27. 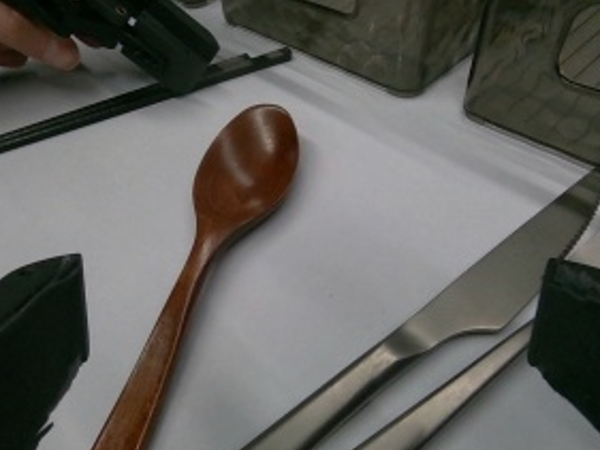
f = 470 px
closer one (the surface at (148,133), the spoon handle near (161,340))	spoon handle near (161,340)
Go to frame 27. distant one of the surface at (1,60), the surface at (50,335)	surface at (1,60)
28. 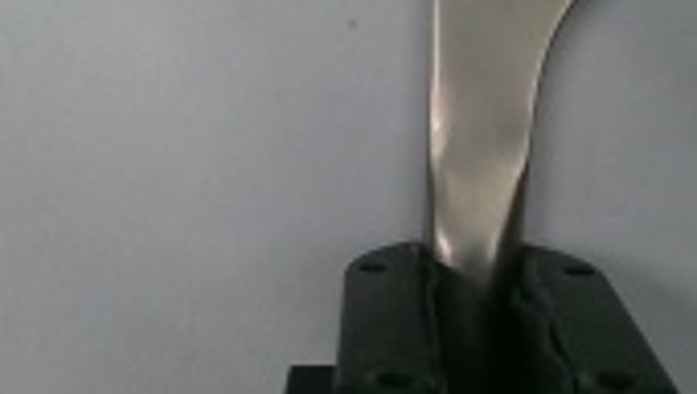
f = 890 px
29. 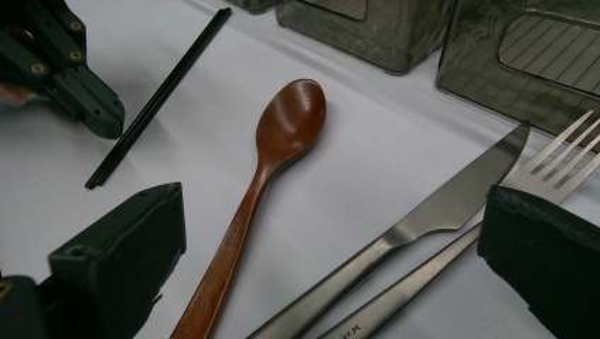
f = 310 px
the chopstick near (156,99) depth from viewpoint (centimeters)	24.4
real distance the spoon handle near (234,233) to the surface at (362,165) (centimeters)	8.0
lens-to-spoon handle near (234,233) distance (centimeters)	15.0
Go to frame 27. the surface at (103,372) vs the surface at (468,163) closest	surface at (103,372)
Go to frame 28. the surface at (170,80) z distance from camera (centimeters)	10.6
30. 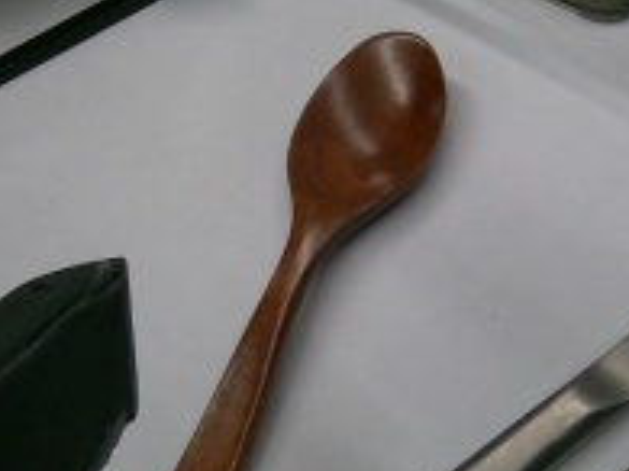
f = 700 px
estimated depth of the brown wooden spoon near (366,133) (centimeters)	18.9
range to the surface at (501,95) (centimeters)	20.6
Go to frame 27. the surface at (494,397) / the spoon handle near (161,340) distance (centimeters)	10.1
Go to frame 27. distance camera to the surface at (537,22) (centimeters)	18.0
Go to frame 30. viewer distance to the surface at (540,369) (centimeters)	14.8
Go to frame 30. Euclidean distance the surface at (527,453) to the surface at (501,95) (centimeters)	11.2
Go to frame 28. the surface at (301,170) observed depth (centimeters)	10.6
